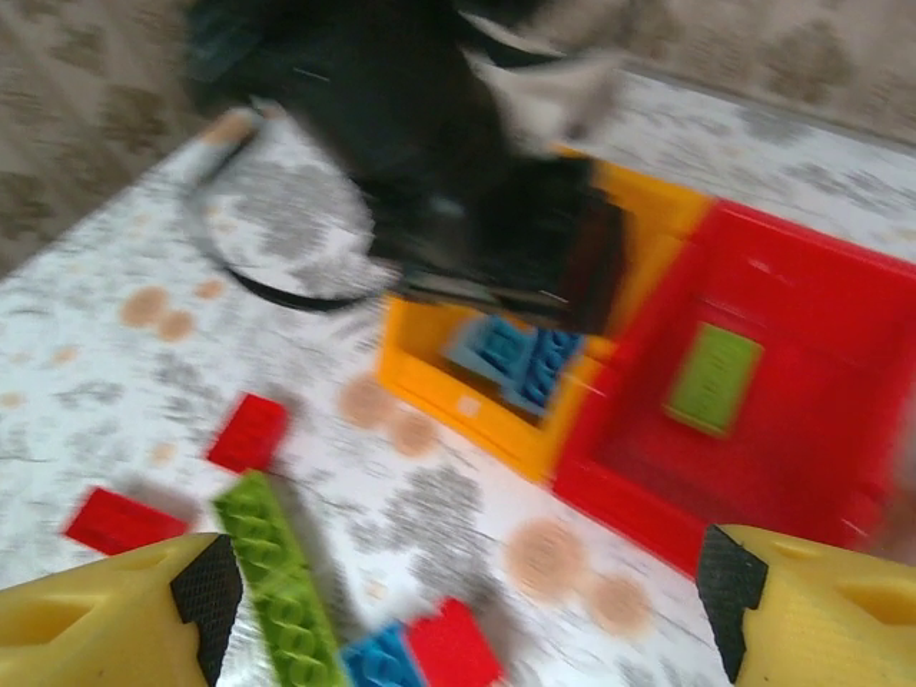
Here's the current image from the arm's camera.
> Name the side of the green lego seen at [294, 621] where the green brick seen at [717, 372] isn't, left or right.
Left.
> If a curtain were drawn across the photo starting from the right edge, would the green lego seen at [294, 621] be hidden before the centre is?
No.
> In a horizontally flipped copy of this photo, is the blue brick seen at [379, 661] to the left or right of the green brick seen at [717, 372]?
Right.
